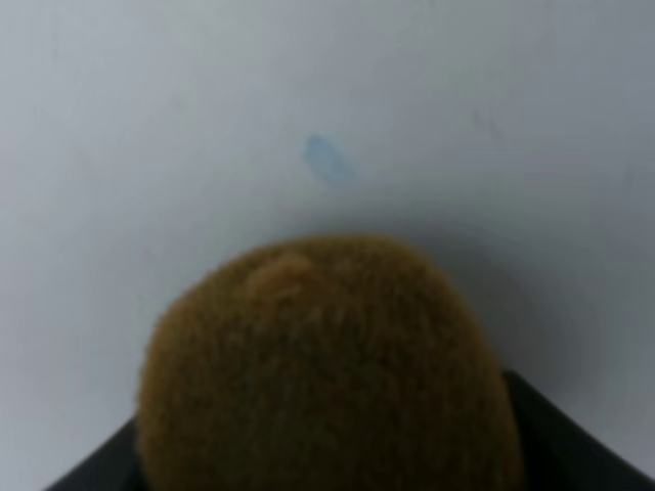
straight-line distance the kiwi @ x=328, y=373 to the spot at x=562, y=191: 65 millimeters
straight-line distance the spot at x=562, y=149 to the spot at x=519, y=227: 17 millimeters
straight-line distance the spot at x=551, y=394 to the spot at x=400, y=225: 55 millimeters
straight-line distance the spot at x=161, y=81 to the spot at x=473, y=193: 62 millimeters
